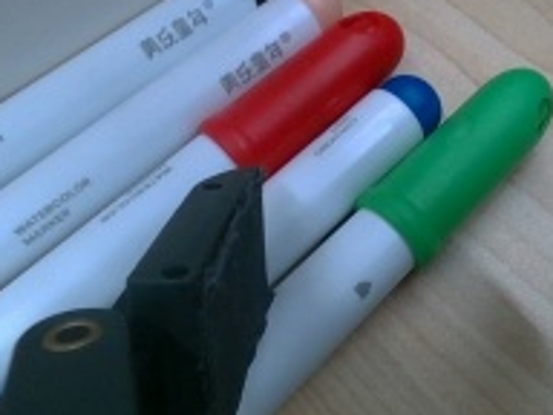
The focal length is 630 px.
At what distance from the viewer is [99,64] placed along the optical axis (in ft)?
0.420

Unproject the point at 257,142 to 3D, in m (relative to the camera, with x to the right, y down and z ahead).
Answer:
(-0.003, -0.012, 0.118)

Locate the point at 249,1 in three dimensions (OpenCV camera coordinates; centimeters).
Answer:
(-0.6, -4.4, 13.4)

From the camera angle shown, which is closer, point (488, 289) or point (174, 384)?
point (174, 384)

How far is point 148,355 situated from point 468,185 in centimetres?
6.6

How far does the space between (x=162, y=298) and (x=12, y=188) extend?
2.49 inches

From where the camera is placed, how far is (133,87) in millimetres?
128

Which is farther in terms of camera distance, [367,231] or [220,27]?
[220,27]

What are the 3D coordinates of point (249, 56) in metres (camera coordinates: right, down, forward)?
(-0.005, -0.031, 0.127)

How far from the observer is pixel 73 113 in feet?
0.414

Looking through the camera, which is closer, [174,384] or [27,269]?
[174,384]

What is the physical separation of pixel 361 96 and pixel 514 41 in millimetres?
45

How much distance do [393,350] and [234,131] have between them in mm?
50

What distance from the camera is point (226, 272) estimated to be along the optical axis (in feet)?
0.240

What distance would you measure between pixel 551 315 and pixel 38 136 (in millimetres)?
103

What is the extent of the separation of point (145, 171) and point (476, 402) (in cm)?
7.4

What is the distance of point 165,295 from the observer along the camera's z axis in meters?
0.067

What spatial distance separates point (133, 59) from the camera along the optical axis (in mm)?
129

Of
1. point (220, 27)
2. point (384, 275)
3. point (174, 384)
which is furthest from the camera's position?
point (220, 27)

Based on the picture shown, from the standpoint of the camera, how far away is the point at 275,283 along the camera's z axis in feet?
0.370

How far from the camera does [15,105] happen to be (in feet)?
0.411

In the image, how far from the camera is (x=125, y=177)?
0.120m

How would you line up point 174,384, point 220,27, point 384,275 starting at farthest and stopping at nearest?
point 220,27
point 384,275
point 174,384
